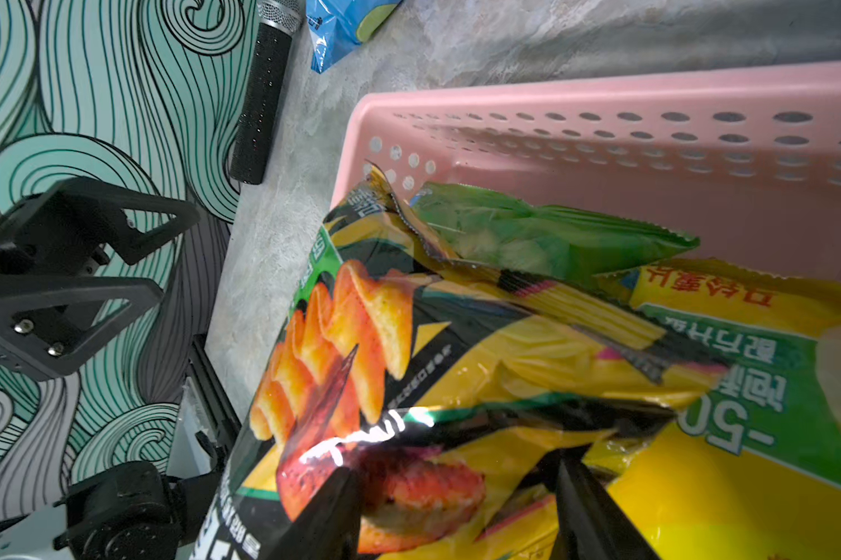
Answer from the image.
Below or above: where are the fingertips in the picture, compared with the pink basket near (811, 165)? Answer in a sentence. The fingertips appear below the pink basket near (811, 165) in the picture.
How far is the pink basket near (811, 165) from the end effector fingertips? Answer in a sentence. The straight-line distance between the gripper tips and the pink basket near (811, 165) is 15.0 cm.
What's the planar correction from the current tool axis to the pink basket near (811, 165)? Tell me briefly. It's 12.0 cm right and 6.1 cm up.
